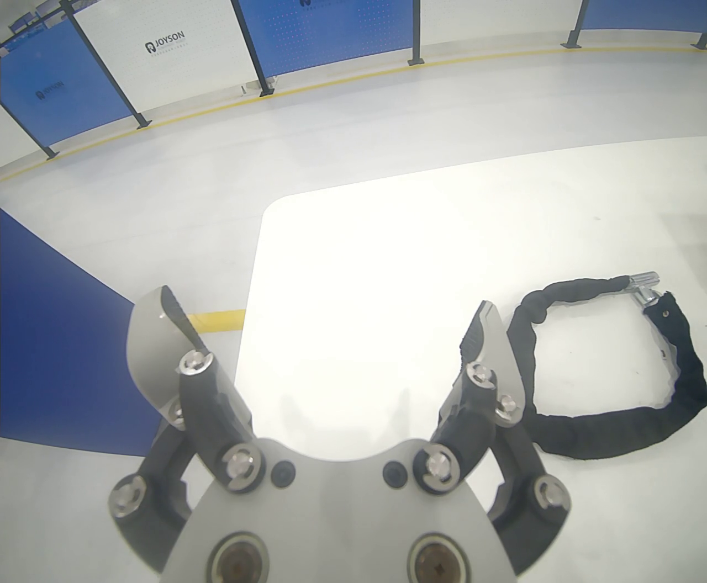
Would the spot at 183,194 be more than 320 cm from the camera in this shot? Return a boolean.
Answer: False
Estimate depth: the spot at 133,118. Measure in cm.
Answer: 282.7
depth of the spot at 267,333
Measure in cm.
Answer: 36.0
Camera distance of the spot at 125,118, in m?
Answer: 2.819
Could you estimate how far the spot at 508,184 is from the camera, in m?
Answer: 0.437
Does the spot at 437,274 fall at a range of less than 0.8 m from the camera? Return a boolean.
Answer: True
